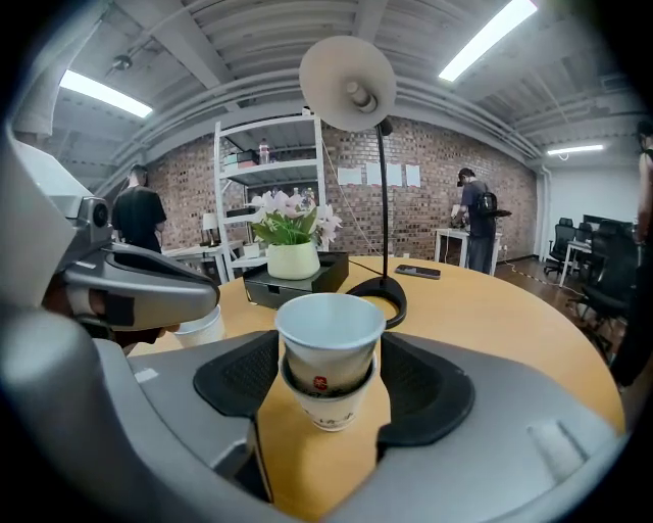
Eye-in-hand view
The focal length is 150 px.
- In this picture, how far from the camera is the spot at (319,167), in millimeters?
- Looks like 1136 mm.
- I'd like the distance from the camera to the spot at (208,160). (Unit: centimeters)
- It's roughly 155.1 cm from the lens.
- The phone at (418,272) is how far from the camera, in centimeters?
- Close to 46.8 cm.
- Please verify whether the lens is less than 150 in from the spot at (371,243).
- Yep.
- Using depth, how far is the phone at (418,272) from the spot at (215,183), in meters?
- ~1.628 m
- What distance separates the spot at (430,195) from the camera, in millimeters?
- The depth is 1812 mm.
